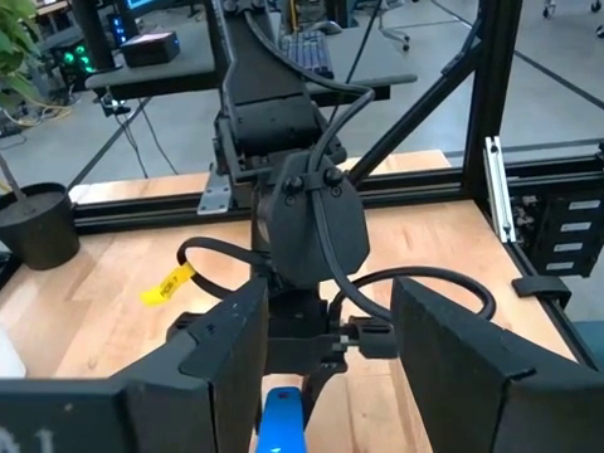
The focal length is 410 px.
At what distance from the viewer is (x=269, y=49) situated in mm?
316

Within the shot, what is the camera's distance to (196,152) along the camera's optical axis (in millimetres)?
2908

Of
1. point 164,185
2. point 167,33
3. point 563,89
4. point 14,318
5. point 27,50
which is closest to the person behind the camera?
point 27,50

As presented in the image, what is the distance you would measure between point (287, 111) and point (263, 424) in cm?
24.0

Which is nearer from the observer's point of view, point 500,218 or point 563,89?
point 500,218

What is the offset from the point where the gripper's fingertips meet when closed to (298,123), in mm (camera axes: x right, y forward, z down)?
(-10, 197, -97)

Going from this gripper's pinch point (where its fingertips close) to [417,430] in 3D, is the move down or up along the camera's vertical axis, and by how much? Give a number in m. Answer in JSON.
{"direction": "down", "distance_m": 0.167}

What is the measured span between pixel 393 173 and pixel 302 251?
515 mm

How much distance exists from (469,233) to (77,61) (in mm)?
5662

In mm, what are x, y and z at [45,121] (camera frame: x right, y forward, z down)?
(-2629, 4100, -1077)

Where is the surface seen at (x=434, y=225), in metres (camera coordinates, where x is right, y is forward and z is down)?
(0.200, 0.619, -0.001)

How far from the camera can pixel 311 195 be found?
239mm

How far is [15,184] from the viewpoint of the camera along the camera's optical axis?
0.579 meters

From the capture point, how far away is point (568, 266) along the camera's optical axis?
0.731 m

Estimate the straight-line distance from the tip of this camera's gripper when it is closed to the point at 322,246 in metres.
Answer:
0.126

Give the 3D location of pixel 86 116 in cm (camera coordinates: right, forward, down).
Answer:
(-219.9, 408.7, -112.0)

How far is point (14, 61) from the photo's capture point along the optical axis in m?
0.458

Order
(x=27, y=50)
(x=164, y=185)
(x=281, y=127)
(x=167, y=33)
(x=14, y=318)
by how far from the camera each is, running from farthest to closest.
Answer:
(x=167, y=33) → (x=164, y=185) → (x=14, y=318) → (x=27, y=50) → (x=281, y=127)

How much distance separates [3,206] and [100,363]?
31.8 centimetres

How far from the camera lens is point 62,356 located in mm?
479

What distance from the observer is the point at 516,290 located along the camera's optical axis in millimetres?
493

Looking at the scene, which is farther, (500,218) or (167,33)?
(167,33)

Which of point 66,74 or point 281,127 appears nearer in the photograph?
point 281,127

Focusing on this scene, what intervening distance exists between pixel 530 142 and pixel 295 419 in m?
2.898

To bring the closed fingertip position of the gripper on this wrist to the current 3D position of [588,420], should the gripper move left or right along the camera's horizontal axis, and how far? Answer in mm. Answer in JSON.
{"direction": "right", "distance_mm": 23}

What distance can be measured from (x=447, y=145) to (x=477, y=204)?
6.533ft

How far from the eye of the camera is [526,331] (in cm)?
44.8
